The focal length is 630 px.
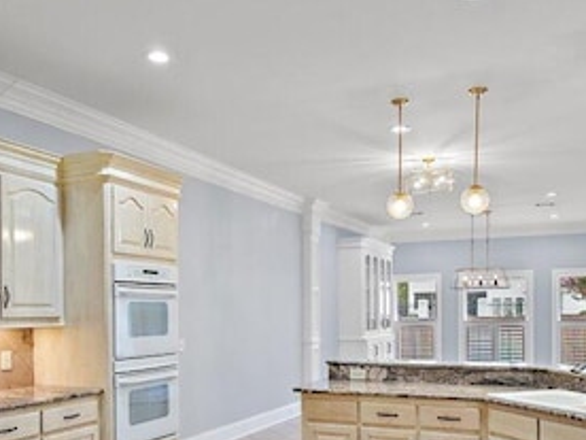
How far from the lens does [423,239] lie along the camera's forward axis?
36.0 feet

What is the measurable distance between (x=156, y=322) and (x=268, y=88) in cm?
169

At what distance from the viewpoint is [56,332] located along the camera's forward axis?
13.0 ft

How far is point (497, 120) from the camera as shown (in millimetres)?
4710

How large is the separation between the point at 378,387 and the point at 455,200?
171 inches

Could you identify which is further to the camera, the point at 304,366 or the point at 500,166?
the point at 304,366

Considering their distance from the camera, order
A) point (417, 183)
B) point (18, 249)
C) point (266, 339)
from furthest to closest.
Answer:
point (266, 339) → point (417, 183) → point (18, 249)

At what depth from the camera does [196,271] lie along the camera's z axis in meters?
5.67

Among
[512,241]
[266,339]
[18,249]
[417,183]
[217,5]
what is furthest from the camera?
[512,241]

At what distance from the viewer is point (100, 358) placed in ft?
12.5

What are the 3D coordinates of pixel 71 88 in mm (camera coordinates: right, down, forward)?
(-1384, -800, 4056)

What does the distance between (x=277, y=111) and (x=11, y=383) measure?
8.15ft

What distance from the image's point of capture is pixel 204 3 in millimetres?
2980

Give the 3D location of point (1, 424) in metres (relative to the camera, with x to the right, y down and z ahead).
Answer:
(-1.50, 1.05, 3.12)

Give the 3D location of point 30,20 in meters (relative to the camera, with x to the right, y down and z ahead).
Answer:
(-1.25, -0.93, 3.15)

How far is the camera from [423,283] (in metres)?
10.9

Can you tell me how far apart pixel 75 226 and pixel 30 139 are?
2.27 ft

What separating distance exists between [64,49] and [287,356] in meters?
4.69

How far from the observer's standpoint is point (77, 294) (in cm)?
391

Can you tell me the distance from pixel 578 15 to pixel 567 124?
185 centimetres

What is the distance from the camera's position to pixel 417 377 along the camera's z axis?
4122 millimetres

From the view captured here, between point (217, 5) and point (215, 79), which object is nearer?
point (217, 5)
